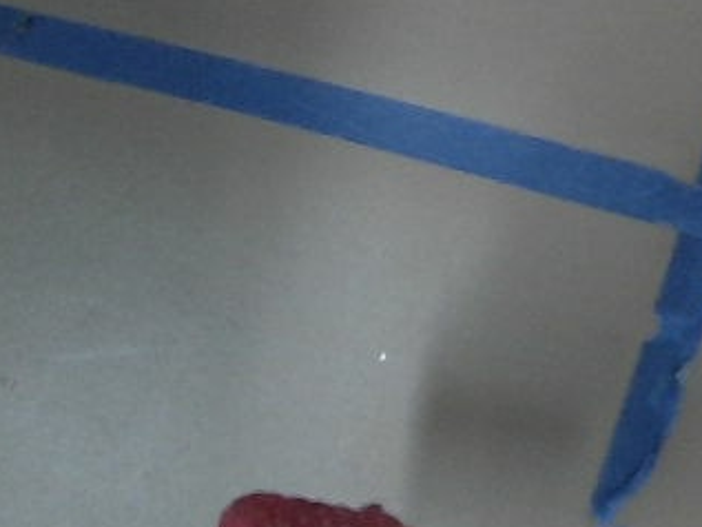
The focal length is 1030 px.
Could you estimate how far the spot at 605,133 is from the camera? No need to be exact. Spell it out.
Nineteen centimetres

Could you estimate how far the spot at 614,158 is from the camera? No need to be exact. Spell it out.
Nineteen centimetres

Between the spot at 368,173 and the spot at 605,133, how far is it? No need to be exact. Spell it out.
Four centimetres

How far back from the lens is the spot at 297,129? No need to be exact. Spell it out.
Twenty centimetres

